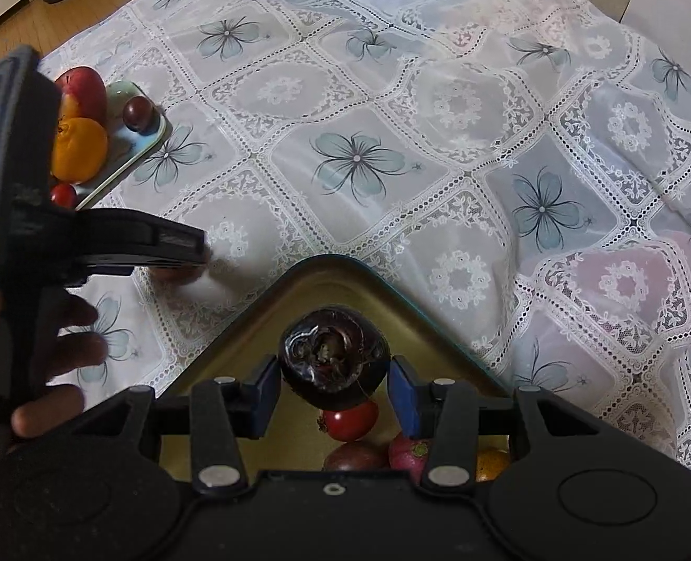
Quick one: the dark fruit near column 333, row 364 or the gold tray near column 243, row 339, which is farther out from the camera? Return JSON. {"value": "gold tray"}
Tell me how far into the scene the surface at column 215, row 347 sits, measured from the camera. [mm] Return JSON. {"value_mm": 243}
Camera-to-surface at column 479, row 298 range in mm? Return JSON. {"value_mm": 277}
